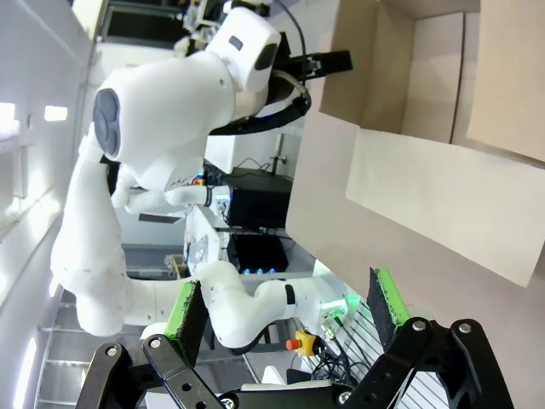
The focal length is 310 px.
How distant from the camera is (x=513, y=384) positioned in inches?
11.30

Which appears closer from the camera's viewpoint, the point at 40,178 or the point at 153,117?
the point at 153,117

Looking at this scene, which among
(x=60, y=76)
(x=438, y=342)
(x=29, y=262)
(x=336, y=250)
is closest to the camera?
(x=438, y=342)

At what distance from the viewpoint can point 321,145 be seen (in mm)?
774

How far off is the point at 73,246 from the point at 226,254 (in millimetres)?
2305

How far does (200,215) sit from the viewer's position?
7.245ft

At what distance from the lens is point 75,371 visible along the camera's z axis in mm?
2966

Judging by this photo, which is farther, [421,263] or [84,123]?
[84,123]

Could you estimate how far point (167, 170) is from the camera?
298 millimetres

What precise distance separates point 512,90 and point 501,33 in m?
0.073

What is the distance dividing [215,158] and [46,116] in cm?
282.5

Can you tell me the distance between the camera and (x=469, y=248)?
30.3cm

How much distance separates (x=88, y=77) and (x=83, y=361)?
16.619 feet

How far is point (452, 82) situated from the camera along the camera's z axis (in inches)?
16.40

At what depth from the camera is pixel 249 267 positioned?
8.324ft

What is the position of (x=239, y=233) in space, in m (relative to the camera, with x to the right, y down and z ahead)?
(-0.285, 0.197, 2.591)

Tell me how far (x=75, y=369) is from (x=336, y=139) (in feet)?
13.585

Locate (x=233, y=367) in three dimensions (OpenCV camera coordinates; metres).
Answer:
(-0.472, 1.862, 3.327)

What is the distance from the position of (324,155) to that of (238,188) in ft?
3.721

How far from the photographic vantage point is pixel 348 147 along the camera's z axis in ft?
2.214

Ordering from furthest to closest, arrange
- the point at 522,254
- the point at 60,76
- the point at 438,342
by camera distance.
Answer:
the point at 60,76
the point at 522,254
the point at 438,342

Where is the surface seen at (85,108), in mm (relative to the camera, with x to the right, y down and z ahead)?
(-3631, -1967, 4979)

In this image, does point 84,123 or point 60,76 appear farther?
point 84,123
